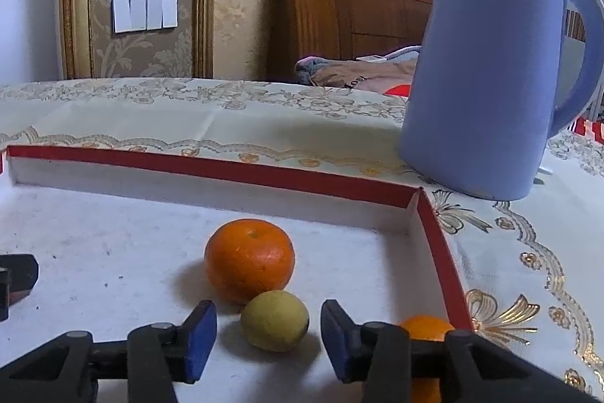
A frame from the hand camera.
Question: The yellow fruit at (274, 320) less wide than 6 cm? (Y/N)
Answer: Y

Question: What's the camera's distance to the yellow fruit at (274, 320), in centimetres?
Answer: 15.4 cm

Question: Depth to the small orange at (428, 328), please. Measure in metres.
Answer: 0.125 m

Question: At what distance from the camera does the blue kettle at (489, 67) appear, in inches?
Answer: 10.5 in

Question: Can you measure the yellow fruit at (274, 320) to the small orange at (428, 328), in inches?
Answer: 2.4 in

